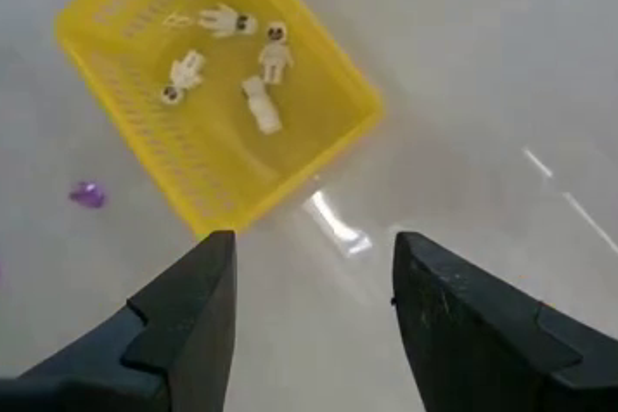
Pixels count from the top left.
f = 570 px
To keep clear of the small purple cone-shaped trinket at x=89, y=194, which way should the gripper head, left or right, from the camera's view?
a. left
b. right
b
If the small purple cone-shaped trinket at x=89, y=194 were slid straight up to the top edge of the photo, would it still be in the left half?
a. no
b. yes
b
